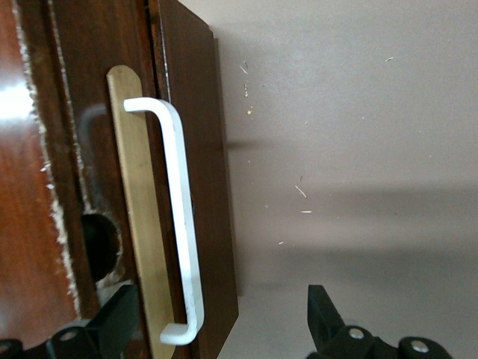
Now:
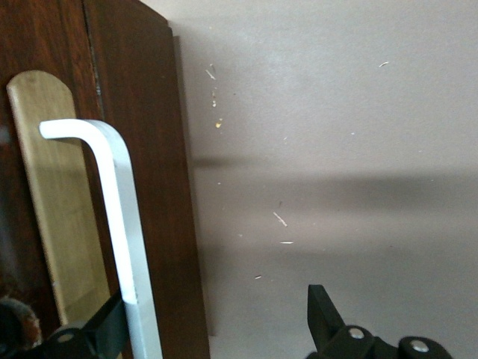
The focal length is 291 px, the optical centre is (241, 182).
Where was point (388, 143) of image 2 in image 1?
[393, 125]
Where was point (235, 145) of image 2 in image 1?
[263, 129]
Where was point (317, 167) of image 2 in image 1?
[332, 147]
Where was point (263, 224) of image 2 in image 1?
[286, 196]
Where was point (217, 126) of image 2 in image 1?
[249, 112]
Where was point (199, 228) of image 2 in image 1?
[231, 200]
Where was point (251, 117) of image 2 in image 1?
[277, 104]
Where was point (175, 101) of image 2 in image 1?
[215, 92]
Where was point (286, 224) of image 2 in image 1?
[306, 196]
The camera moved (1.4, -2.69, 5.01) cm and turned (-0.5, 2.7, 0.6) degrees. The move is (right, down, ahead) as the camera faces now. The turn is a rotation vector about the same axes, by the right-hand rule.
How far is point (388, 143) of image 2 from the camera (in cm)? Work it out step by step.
Match in image 1: (393, 125)
Lens distortion: small
With the camera's turn undone = (393, 125) rotated by (0.5, -2.7, -0.6) degrees = (376, 122)
Shift in y = 122 − 143 = -21 px
Pixels from centre = 122 − 182 = -60 px
Depth = (focal length × move down − pixels from centre × move ahead) / shift = (291 × (-2.69) − (-60) × 5.01) / (-21) = (-782.79 − (-300.6)) / (-21) = -482.19 / (-21) = 23.0 cm
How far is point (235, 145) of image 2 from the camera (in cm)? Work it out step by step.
Match in image 1: (263, 129)
Lens distortion: small
With the camera's turn undone = (263, 129) rotated by (0.5, -2.7, -0.6) degrees = (249, 126)
Shift in y = 126 − 145 = -19 px
Pixels from centre = 126 − 182 = -56 px
Depth = (focal length × move down − pixels from centre × move ahead) / shift = (291 × (-2.69) − (-56) × 5.01) / (-19) = (-782.79 − (-280.56)) / (-19) = -502.23 / (-19) = 26.4 cm
